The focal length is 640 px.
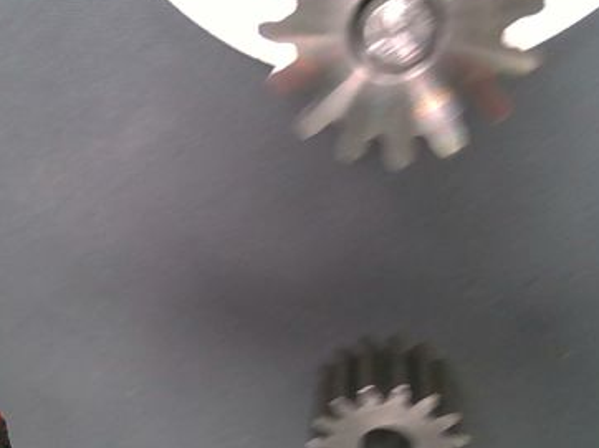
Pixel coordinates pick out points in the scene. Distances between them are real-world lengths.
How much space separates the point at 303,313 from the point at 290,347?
0.013 metres

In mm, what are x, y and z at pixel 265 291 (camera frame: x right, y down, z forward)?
(-10, 20, 186)

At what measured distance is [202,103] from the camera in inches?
6.36

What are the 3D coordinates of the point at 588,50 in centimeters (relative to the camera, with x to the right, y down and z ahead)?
(6.3, -3.8, 14.5)

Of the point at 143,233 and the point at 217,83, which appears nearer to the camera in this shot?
the point at 217,83

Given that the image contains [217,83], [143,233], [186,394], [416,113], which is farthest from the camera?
[186,394]

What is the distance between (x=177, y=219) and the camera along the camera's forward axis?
0.583ft

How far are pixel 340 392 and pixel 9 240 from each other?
10.6cm

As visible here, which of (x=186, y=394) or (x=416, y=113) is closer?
(x=416, y=113)

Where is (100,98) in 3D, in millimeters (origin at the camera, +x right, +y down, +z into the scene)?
(-51, -32, 161)

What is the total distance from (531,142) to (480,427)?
0.093 meters

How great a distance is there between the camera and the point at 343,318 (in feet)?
0.614

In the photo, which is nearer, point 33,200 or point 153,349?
point 33,200

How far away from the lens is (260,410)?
0.674 feet

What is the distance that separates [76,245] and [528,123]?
0.416 feet

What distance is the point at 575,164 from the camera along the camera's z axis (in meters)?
0.159

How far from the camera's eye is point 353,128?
127 mm

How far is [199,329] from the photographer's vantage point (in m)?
0.193

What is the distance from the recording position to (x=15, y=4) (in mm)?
149

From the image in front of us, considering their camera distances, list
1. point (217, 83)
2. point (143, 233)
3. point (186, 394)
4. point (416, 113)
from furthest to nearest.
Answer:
point (186, 394)
point (143, 233)
point (217, 83)
point (416, 113)

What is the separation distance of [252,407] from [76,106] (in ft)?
0.357

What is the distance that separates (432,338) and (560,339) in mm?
35

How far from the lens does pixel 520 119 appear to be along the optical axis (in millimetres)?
156
